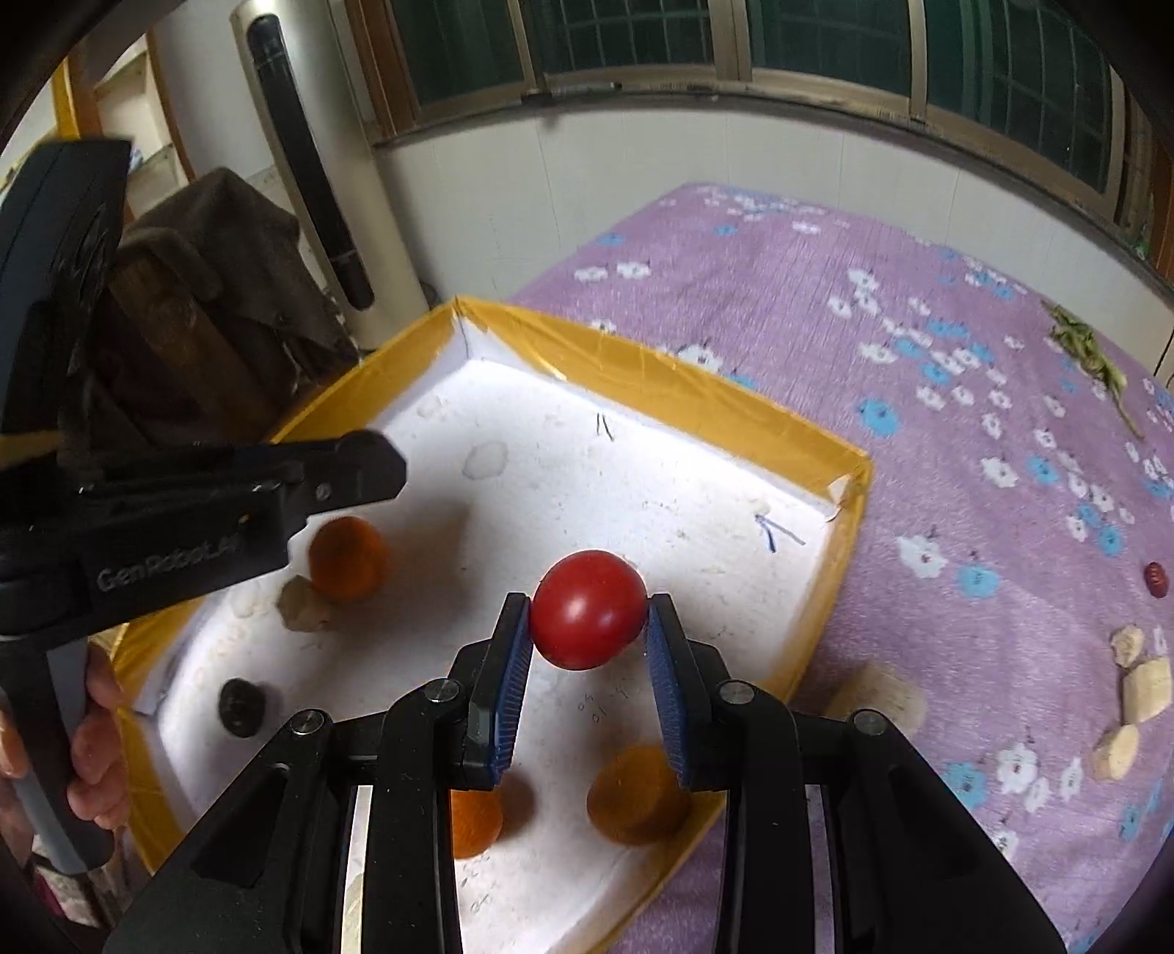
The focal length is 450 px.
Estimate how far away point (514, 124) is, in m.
1.029
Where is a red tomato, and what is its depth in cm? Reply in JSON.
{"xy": [588, 607], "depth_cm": 10.2}
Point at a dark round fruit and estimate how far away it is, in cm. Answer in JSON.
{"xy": [242, 700], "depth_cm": 13.1}
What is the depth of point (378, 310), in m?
1.537
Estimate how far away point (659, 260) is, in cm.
32.0
